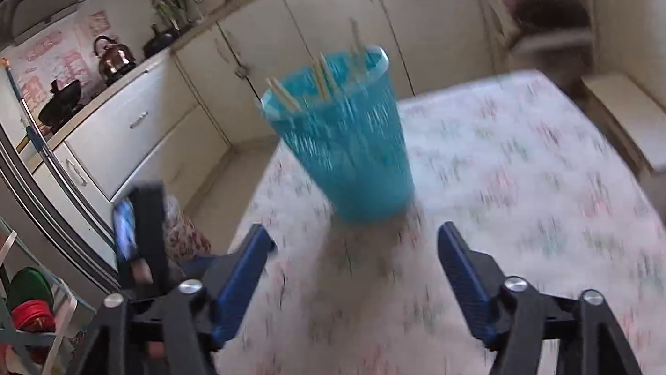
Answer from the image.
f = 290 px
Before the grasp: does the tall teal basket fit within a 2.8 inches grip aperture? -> no
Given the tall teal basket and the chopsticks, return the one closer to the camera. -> the tall teal basket
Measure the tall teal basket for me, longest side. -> approx. 8 inches
